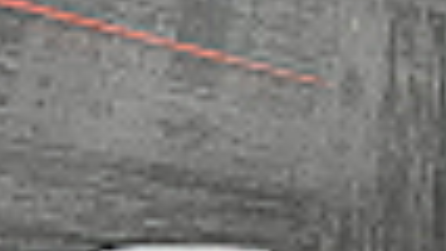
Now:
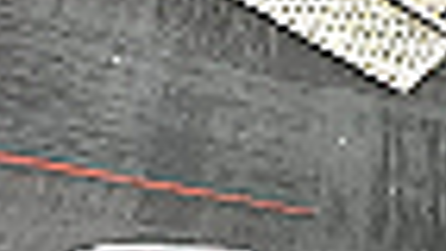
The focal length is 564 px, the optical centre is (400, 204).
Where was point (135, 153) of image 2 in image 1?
[165, 20]
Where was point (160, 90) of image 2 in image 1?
out of view
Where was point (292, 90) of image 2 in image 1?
out of view
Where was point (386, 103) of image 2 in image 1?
out of view
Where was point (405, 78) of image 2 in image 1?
out of view
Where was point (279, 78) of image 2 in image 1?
out of view
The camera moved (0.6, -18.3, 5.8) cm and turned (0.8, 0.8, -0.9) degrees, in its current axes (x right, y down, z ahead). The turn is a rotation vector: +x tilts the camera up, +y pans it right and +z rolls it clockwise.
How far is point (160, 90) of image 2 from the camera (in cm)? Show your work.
Match in image 1: out of view, so can't triangulate
Estimated depth ~ 73.6 cm
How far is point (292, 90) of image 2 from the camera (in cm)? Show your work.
Match in image 1: out of view, so can't triangulate
Estimated depth ~ 82.9 cm
